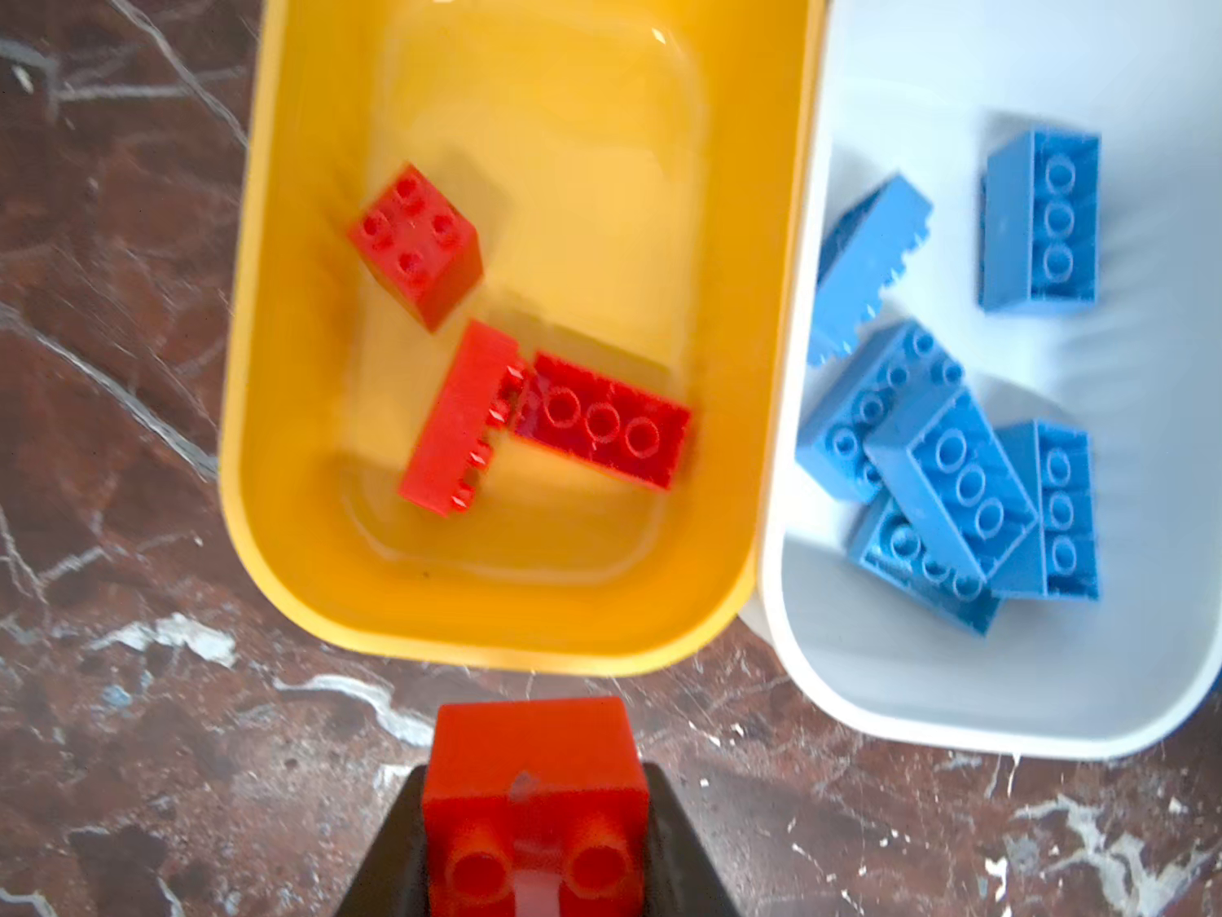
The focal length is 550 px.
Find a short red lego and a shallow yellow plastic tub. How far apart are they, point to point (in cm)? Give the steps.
Short red lego: at (419, 246), depth ~ 18.5 cm
Shallow yellow plastic tub: at (608, 127), depth ~ 22.4 cm
Gap in the image plane ~ 9.3 cm
Depth gap = 22.4 - 18.5 = 3.9 cm
Straight-line distance = sqrt(gap in the image plane**2 + depth gap**2) = sqrt(9.3**2 + 3.9**2) = 10.1 cm
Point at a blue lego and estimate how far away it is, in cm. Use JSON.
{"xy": [902, 361], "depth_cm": 21.2}
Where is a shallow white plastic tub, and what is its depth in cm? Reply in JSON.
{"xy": [1081, 681], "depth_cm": 19.8}
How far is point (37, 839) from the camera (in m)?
0.21
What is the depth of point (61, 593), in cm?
21.5
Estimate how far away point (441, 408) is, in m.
0.19
